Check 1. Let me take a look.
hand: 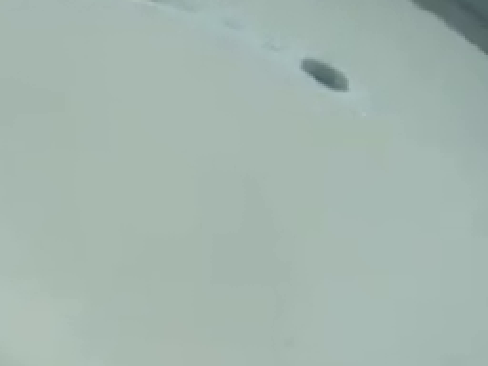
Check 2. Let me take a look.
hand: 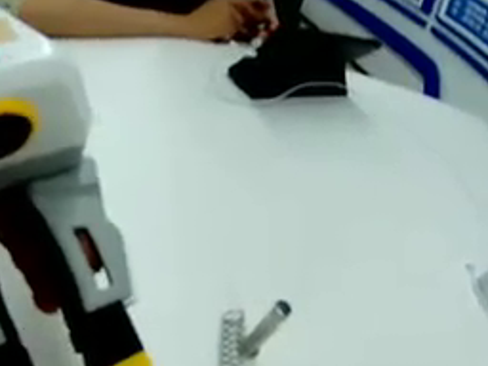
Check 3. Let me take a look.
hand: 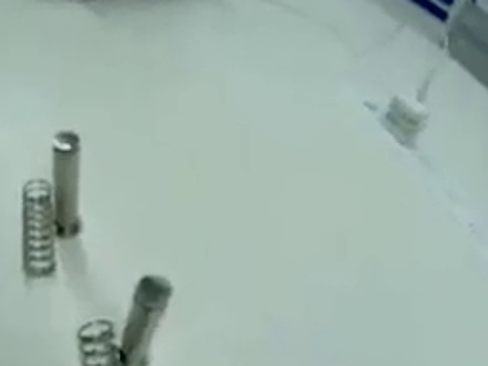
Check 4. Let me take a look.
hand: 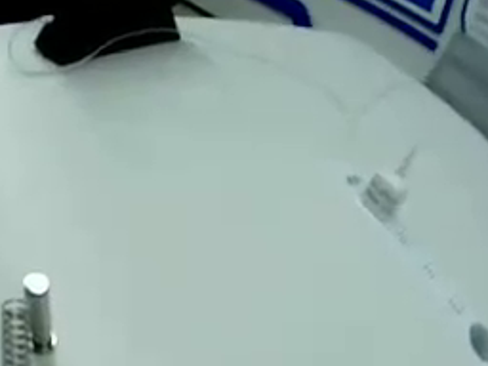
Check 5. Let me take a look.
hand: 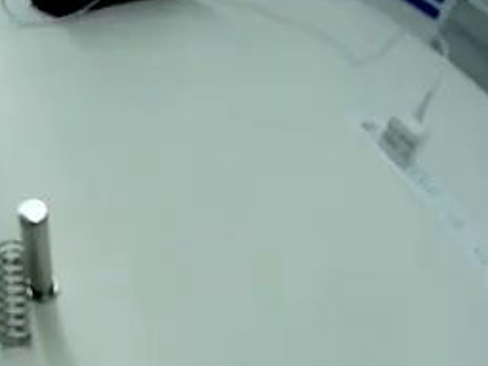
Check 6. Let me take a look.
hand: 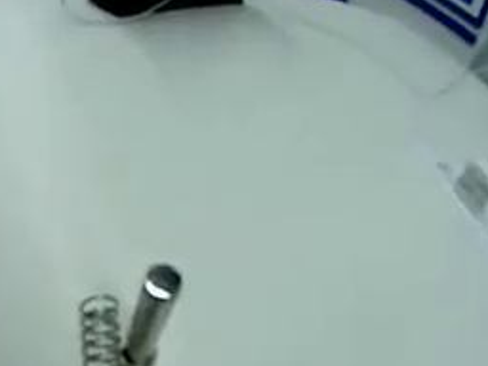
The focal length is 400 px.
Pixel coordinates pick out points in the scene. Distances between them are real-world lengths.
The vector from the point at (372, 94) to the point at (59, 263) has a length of 38.1 centimetres.
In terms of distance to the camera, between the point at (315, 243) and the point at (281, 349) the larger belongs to the point at (315, 243).
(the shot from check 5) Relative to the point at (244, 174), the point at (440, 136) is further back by 18.2 centimetres.
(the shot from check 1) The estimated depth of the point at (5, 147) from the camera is 16.4 centimetres.
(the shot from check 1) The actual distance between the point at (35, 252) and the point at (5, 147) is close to 6.3 centimetres.
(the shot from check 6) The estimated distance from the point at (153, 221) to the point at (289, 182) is 9.9 centimetres.
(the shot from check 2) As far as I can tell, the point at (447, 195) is 55.3 centimetres from the camera.
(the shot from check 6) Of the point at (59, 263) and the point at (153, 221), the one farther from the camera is the point at (153, 221).
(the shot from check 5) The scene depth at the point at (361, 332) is 21.3 centimetres.
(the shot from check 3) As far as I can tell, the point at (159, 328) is 16.5 centimetres from the camera.
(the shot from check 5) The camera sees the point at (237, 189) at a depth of 26.5 centimetres.
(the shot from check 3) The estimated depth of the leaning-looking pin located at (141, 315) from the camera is 11.7 centimetres.
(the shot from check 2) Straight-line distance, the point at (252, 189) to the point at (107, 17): 38.6 centimetres.
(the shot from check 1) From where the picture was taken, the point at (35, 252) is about 13.5 centimetres away.
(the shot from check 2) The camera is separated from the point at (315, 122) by 56.0 centimetres.
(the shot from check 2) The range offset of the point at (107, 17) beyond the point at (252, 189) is 17.5 centimetres.
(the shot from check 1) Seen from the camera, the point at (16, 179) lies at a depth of 15.4 centimetres.
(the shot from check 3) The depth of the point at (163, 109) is 28.7 centimetres.
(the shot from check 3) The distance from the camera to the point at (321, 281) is 21.8 centimetres.
